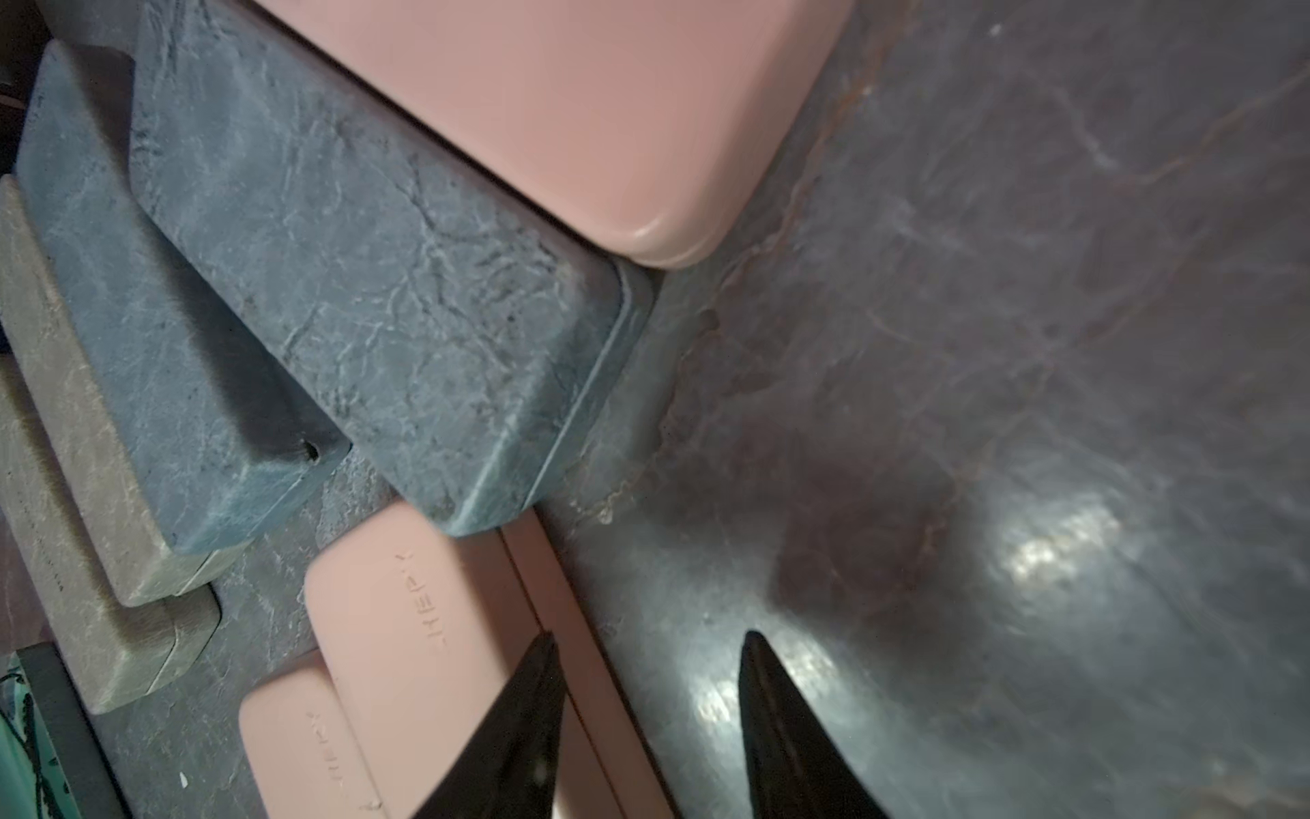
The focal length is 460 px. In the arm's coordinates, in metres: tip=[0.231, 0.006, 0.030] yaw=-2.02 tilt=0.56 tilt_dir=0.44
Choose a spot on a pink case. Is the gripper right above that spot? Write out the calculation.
Pink case: at (625, 106)
Spot straight below the gripper: (688, 608)
Offset right in the image ≈ -0.002 m
Offset up in the image ≈ 0.098 m
Image right, in the arm's axes = (cos(yaw), sin(yaw)) = (cos(-2.02), sin(-2.02)) = (-0.434, -0.901)
Image up, in the arm's axes = (-sin(yaw), cos(yaw)) = (0.901, -0.434)
Move = offset right * image right + offset up * image up = -0.002 * (-0.434, -0.901) + 0.098 * (0.901, -0.434) = (0.089, -0.041) m
New position = tip + move = (0.231, 0.006) + (0.089, -0.041) = (0.320, -0.035) m
Length of the move = sqrt(0.089^2 + (-0.041)^2) = 0.098 m
Lined up (within 0.02 m)? 0.098 >= 0.02, so no
